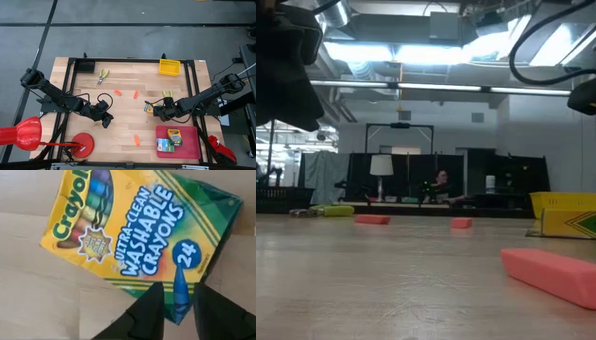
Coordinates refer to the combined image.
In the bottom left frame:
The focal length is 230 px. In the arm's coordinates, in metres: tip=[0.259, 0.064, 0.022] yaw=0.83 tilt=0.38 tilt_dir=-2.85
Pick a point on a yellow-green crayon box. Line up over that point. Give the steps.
Yellow-green crayon box: at (139, 227)
Spot straight below the gripper: (181, 292)
Offset right in the image ≈ -0.022 m
Offset up in the image ≈ 0.030 m
Image right, in the arm's axes = (cos(yaw), sin(yaw)) = (cos(0.83), sin(0.83)) = (0.675, 0.738)
Image up, in the arm's axes = (-sin(yaw), cos(yaw)) = (-0.738, 0.675)
Move = offset right × image right + offset up × image up = -0.022 × (0.675, 0.738) + 0.030 × (-0.738, 0.675) = (-0.037, 0.004) m
New position = tip + move = (0.259, 0.064) + (-0.037, 0.004) = (0.222, 0.068) m
Length of the move = √((-0.037)² + 0.004²) = 0.037 m
Lined up already (within 0.02 m)? 0.037 ≥ 0.02, so no
